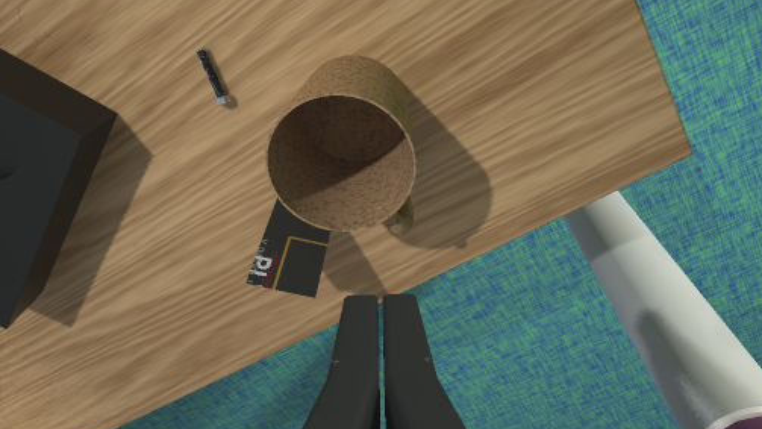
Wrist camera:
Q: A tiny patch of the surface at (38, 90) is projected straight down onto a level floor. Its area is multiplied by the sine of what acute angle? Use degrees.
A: ~0°
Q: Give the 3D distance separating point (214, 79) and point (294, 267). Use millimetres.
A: ~125 mm
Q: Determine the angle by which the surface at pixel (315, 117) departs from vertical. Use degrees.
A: ~90°
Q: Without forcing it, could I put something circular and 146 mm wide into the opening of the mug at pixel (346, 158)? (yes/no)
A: No
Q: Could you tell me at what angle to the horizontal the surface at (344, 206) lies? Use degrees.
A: ~89°
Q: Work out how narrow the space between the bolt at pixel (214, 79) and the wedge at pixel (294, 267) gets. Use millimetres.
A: ~73 mm
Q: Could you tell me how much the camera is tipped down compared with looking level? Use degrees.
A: ~60°
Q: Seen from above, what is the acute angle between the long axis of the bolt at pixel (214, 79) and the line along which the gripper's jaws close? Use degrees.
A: ~74°
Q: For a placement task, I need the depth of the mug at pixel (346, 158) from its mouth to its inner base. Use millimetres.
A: ~83 mm
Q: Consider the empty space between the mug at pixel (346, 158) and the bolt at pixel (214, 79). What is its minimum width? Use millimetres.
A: ~43 mm
